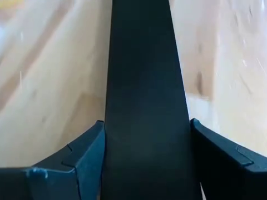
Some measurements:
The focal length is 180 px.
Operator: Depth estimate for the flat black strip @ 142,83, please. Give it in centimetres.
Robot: 10.5
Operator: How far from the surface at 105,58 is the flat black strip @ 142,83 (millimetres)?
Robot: 34
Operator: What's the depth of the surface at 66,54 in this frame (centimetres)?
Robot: 12.3
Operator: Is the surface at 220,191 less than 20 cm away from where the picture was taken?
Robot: yes
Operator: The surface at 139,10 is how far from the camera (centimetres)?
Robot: 13.6
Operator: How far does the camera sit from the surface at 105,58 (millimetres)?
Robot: 120
